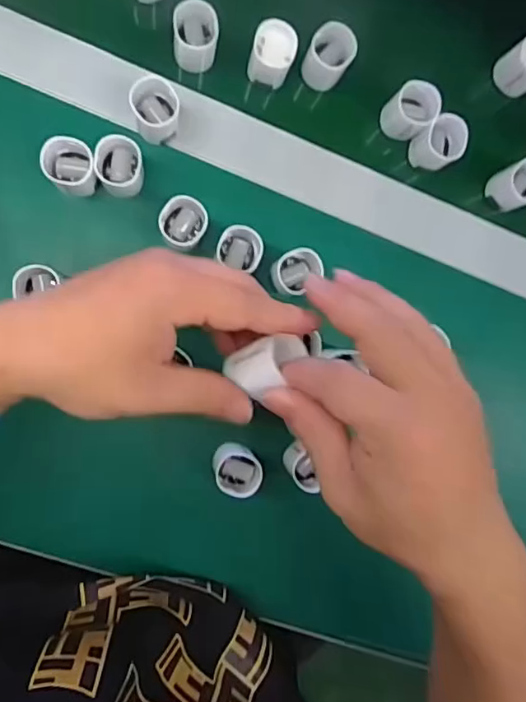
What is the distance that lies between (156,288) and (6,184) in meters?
0.193

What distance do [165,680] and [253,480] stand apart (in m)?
0.131

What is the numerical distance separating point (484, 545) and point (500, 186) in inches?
11.10

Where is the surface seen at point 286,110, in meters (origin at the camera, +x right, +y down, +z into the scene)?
(0.019, -0.193, 0.458)

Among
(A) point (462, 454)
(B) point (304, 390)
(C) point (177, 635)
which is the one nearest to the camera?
(A) point (462, 454)

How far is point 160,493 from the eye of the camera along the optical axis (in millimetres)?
416

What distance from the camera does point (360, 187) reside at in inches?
16.44

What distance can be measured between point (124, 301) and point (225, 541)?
234mm

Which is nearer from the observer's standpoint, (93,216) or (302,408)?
(302,408)

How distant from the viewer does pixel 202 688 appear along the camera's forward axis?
33.9 centimetres

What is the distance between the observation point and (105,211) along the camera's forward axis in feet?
1.275

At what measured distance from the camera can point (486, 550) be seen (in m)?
0.254

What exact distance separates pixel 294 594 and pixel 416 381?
0.238m

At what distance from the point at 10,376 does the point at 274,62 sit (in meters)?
0.275

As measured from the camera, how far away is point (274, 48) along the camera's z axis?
0.381m

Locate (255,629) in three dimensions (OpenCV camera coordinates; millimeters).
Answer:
(-5, 190, 383)

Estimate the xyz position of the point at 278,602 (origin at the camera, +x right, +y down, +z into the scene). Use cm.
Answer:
(1.1, 18.3, 40.9)

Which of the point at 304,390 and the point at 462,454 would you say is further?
the point at 304,390

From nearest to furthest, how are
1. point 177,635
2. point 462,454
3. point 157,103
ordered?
point 462,454, point 177,635, point 157,103

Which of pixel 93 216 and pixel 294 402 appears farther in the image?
pixel 93 216

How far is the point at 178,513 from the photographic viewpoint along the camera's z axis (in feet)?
1.363

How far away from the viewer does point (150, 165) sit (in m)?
0.388

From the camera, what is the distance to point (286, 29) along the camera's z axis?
37.5 cm
